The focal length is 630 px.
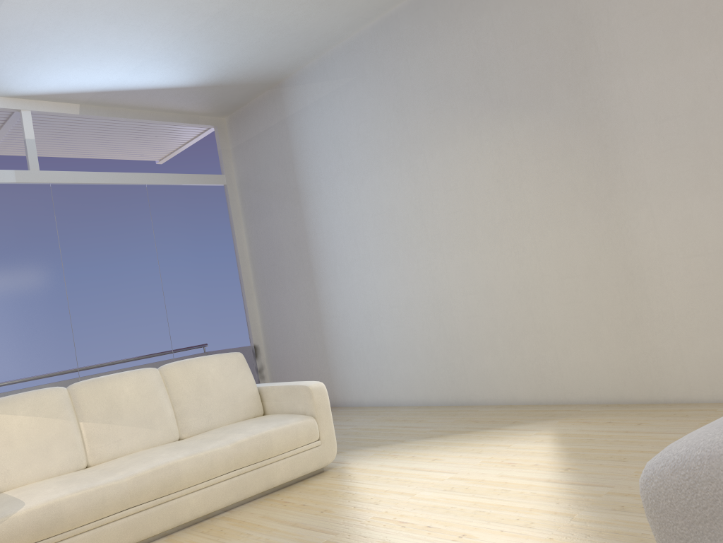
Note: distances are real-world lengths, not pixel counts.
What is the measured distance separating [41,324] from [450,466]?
169 inches

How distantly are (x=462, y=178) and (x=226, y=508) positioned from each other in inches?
125

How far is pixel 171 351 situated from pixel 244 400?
2.77 metres

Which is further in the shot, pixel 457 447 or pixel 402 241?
pixel 402 241

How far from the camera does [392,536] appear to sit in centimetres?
271

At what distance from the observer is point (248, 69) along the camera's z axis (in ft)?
21.0

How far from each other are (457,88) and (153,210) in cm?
364

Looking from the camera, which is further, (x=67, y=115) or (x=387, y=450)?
(x=67, y=115)

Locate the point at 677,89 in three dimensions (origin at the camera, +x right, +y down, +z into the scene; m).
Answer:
(2.02, -1.16, 4.00)

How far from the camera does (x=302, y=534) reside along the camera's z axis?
2.94 meters

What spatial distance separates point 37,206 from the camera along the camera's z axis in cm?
610

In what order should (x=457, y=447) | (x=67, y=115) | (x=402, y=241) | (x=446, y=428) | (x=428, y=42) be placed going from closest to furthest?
(x=457, y=447) → (x=446, y=428) → (x=428, y=42) → (x=402, y=241) → (x=67, y=115)

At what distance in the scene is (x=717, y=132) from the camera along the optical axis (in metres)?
3.85

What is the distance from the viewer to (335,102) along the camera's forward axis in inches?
247

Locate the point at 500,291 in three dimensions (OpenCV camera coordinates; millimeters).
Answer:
(1130, 163, 5076)

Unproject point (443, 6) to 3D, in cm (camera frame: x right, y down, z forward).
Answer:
(68, -221, 524)

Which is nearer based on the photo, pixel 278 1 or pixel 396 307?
pixel 278 1

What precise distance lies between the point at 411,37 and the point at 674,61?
2286 mm

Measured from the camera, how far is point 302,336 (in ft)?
22.9

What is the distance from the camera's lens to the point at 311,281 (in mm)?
6801

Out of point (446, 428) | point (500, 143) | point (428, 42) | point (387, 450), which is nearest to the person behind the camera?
point (387, 450)

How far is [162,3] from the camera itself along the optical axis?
485 cm

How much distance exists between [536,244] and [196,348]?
401cm
